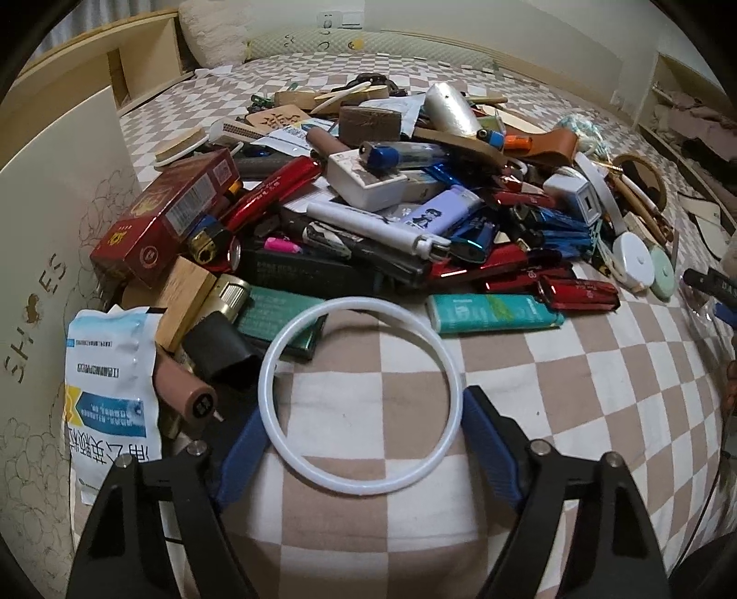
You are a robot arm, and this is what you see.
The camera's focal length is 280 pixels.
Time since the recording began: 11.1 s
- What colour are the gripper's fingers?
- The gripper's fingers are mostly black, with blue pads.
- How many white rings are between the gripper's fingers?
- There is one white ring between the gripper's fingers.
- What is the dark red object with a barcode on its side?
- It is a small cardboard box.
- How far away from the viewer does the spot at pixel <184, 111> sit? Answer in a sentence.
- The spot at pixel <184, 111> has a depth from the camera of 335 millimetres.
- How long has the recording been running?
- The recording has been running for 11.1 s.
